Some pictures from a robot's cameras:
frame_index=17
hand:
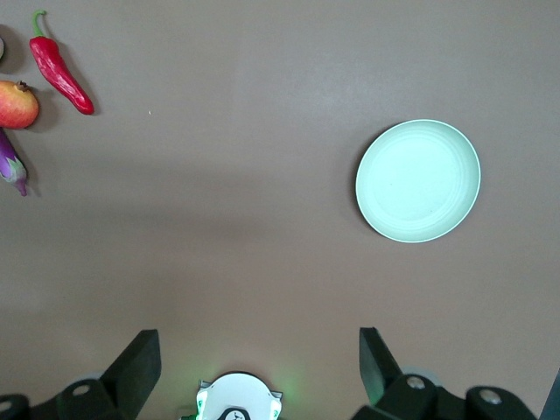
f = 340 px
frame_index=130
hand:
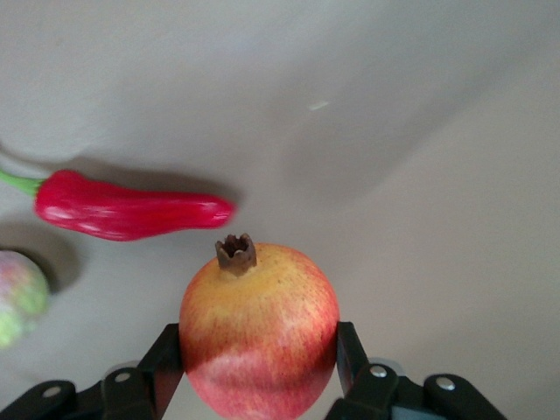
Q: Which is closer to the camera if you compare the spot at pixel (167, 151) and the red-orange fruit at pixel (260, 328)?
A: I'd say the red-orange fruit at pixel (260, 328).
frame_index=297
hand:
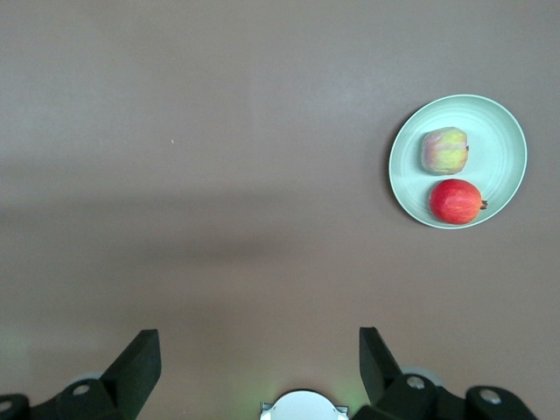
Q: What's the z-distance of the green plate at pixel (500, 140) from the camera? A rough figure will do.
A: The green plate at pixel (500, 140) sits about 57 cm away.
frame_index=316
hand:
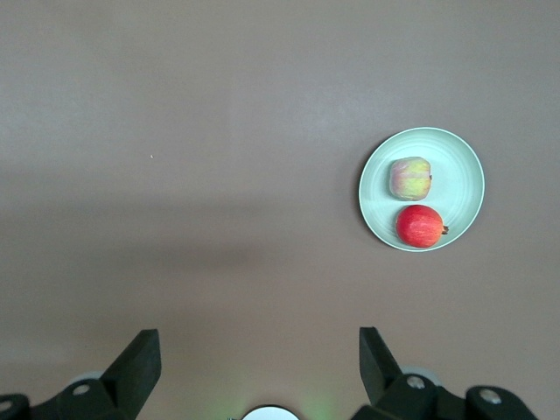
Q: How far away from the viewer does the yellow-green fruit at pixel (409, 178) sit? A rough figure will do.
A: 56 cm or so.
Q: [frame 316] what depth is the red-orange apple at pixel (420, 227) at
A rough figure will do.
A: Somewhere near 58 cm.
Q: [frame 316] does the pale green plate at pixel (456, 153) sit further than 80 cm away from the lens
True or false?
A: false
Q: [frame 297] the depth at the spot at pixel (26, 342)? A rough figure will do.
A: 73 cm from the camera.
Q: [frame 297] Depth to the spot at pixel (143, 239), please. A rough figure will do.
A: Around 66 cm.
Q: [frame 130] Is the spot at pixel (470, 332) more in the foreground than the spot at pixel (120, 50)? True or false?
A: false
